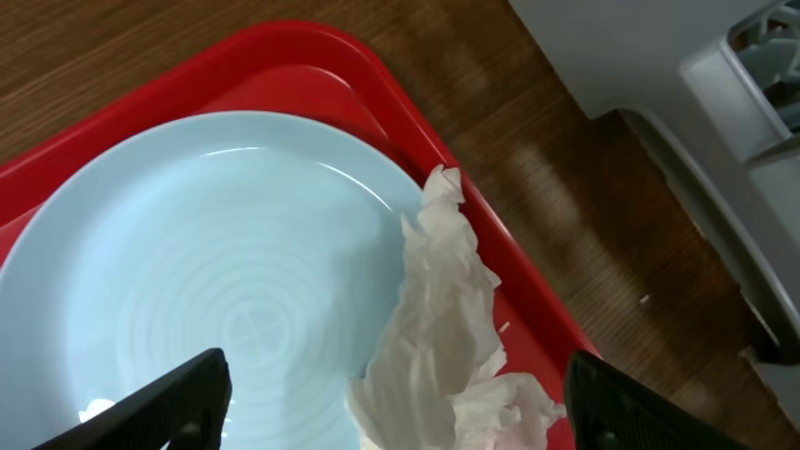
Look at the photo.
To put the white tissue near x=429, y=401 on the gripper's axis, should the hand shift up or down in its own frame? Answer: down
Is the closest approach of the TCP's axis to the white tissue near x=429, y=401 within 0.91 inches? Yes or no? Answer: No.
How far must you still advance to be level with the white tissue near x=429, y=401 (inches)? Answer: 0.8
